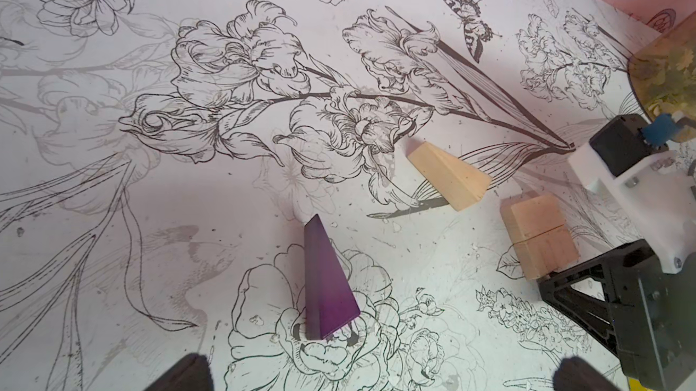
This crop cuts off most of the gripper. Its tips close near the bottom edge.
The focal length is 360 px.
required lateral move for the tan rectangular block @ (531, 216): right
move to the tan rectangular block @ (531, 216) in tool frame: right 12.6 cm / down 8.3 cm / forward 19.8 cm
